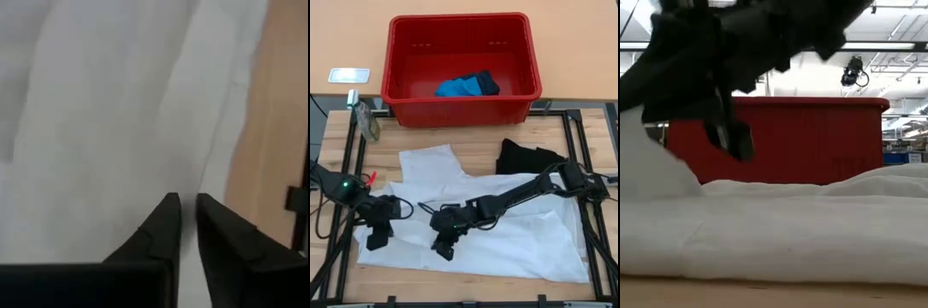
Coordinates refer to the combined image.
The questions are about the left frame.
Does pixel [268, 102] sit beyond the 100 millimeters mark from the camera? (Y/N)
Y
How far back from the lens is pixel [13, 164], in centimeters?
17.0 centimeters
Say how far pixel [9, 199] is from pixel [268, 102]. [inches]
8.9 inches
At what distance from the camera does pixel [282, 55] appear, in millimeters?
259 millimeters
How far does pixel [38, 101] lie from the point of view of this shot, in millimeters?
169 millimeters
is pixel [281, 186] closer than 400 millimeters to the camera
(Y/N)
Y
